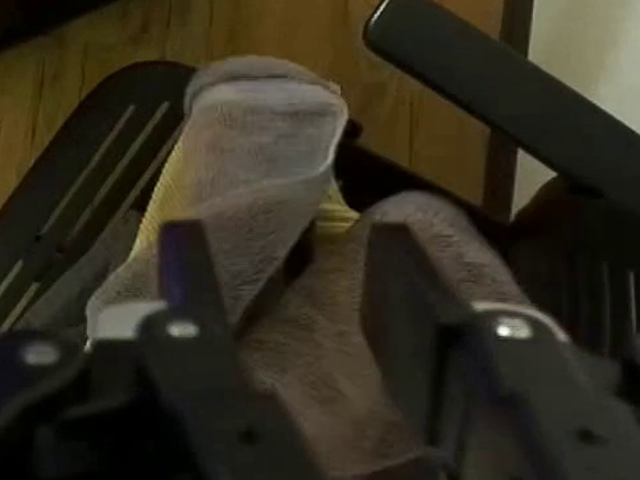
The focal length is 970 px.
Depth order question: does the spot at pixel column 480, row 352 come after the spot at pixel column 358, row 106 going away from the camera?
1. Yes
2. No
2

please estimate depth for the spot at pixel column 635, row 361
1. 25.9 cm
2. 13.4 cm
2

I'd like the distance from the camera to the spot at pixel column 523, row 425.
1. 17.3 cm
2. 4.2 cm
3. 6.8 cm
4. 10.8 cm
4

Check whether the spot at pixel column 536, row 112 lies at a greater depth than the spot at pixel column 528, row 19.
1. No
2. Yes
1

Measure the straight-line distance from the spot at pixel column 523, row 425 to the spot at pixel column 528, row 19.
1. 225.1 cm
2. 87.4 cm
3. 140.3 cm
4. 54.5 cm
3

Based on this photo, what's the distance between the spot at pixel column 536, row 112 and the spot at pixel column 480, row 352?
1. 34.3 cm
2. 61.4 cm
2

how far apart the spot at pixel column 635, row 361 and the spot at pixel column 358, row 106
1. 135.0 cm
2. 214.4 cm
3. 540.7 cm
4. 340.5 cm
1

